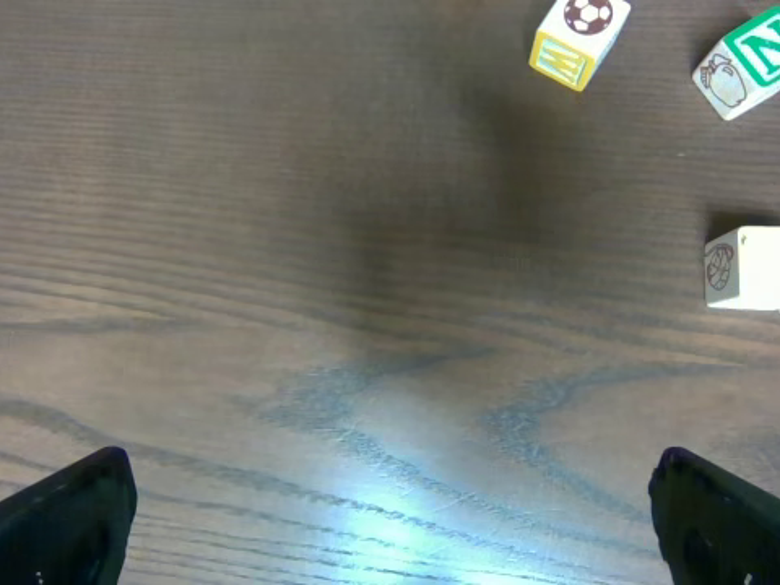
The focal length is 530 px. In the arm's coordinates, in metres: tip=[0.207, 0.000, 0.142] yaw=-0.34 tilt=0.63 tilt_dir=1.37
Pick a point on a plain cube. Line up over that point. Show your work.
Plain cube: pixel (761, 259)
Spot straight below the gripper: (417, 421)
Gap right in the picture ≈ 0.138 m
Gap up in the picture ≈ 0.067 m
Picture right, in the arm's axes = (cos(yaw), sin(yaw)) = (cos(-0.34), sin(-0.34)) = (0.943, -0.333)
Picture up, in the arm's axes = (-sin(yaw), cos(yaw)) = (0.333, 0.943)
Move = gap right × picture right + gap up × picture up = 0.138 × (0.943, -0.333) + 0.067 × (0.333, 0.943) = (0.152, 0.017) m
New position = tip + move = (0.207, 0.000) + (0.152, 0.017) = (0.359, 0.017) m
Length of the move = √(0.152² + 0.017²) = 0.153 m
Lined up to begin with (within 0.02 m)? 0.153 ≥ 0.02, so no
